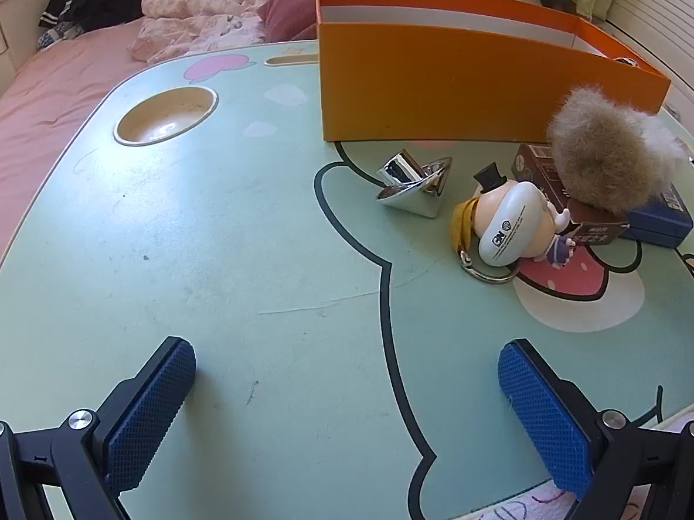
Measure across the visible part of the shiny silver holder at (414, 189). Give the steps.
Real size: about 2.9 cm
Opposite edges: (379, 172), (443, 188)
Size in pixels = sqrt((443 - 379)^2 + (188 - 172)^2) = 66 px
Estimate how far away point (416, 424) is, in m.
0.10
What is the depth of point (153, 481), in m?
0.08
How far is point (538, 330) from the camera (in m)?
0.12
